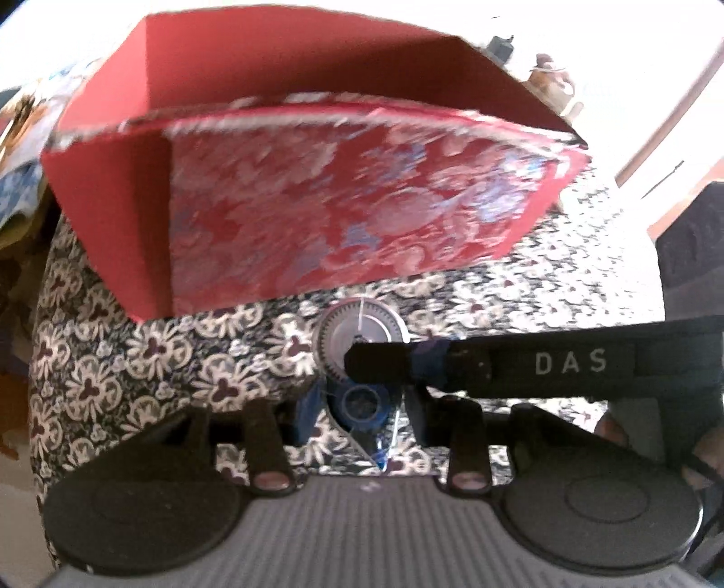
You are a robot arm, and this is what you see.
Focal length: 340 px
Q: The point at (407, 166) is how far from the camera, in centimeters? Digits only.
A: 13.4
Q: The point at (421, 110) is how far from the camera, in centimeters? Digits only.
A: 11.1
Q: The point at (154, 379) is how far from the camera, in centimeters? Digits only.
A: 15.3
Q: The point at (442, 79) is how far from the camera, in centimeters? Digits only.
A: 27.5
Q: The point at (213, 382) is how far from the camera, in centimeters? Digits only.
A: 16.4
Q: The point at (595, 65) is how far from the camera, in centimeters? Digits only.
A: 63.2
